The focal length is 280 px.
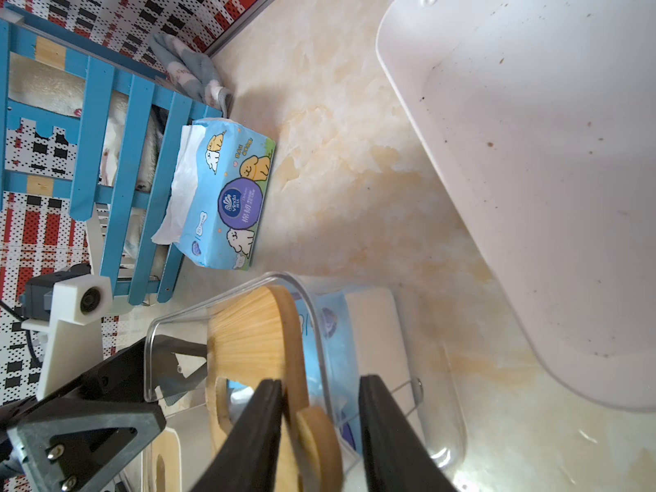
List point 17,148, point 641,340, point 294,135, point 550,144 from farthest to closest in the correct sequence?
point 17,148
point 294,135
point 550,144
point 641,340

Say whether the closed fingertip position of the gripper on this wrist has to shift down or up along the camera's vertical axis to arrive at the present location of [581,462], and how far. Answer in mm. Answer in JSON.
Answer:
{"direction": "down", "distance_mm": 42}

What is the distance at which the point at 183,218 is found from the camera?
0.965ft

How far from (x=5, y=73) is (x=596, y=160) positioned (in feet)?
1.401

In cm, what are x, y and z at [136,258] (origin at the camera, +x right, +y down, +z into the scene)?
(-27.7, 1.7, 38.6)

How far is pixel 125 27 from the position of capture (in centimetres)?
45.8

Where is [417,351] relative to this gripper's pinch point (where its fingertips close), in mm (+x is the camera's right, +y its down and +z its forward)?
(60, 14, 85)

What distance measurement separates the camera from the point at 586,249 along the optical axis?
13.3cm

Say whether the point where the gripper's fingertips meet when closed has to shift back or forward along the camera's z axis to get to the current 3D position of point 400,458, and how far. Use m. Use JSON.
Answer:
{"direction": "back", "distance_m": 0.031}

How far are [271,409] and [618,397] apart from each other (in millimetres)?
148

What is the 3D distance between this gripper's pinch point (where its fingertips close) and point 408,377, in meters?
0.104

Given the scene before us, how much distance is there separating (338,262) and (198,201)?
0.160 metres

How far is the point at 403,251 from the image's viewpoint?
192 mm

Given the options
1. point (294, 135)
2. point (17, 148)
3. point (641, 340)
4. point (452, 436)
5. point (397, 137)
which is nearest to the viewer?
point (641, 340)

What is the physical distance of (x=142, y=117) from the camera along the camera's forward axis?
30.6cm

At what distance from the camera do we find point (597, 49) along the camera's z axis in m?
0.134

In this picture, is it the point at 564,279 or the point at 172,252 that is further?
the point at 172,252

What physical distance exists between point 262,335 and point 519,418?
0.137 m

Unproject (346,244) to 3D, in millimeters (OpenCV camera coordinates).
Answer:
(14, -2, 225)

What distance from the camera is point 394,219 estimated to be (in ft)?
0.652

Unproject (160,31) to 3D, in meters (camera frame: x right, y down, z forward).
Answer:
(-0.294, -0.349, 0.463)

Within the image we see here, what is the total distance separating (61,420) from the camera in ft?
0.552

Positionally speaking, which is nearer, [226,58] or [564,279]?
[564,279]

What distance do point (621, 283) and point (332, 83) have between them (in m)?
0.232

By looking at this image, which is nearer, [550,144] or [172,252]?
[550,144]

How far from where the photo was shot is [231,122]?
25.8 cm

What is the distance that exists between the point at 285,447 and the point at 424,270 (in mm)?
129
